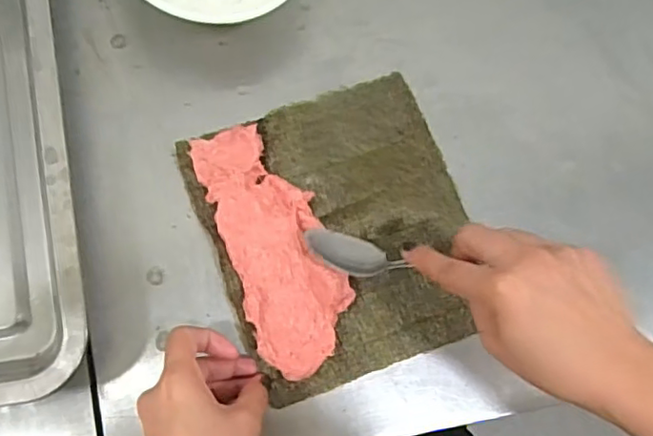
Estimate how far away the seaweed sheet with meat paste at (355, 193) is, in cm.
42.9
